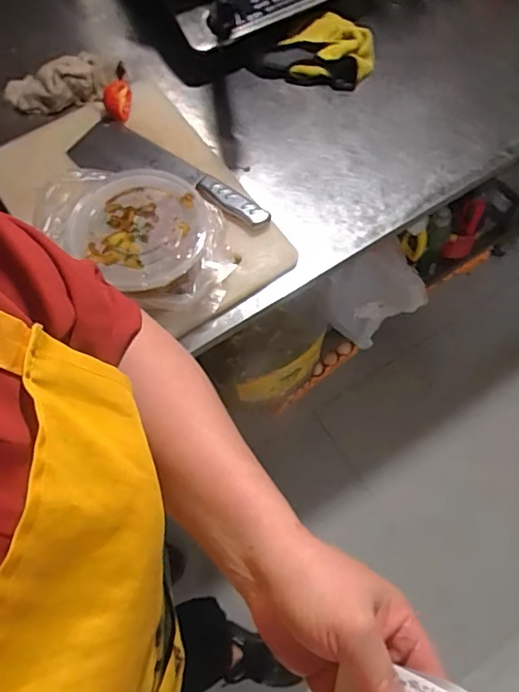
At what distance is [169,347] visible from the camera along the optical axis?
1.320 ft

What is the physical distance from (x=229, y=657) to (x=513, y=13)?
132.5 cm

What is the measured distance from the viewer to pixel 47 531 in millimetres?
226

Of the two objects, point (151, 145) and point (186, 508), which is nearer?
point (186, 508)

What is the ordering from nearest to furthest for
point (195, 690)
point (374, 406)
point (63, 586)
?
point (63, 586) < point (195, 690) < point (374, 406)

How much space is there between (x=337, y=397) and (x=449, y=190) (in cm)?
99.4

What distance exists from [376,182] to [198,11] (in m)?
0.348

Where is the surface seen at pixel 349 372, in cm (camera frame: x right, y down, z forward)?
(28.2, 8.4, 165.1)

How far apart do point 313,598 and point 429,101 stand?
0.753 m

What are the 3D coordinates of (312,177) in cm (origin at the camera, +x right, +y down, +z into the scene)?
(7.4, -23.7, 74.3)

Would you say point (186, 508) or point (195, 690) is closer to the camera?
point (186, 508)

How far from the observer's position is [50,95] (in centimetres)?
78.3

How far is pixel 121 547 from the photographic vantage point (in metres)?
0.262

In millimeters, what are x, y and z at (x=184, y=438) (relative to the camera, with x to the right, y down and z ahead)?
(-49, 62, 350)

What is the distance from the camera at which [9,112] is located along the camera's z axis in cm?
79.8

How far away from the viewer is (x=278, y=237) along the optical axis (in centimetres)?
67.5

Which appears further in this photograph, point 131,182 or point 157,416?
point 131,182

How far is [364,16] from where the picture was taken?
2.761 ft

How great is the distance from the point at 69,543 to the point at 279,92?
75.3 centimetres

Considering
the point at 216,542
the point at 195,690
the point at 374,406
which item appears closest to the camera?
the point at 216,542

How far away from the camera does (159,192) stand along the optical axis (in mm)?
632

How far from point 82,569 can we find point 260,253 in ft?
1.593

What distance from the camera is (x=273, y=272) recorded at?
0.656 metres
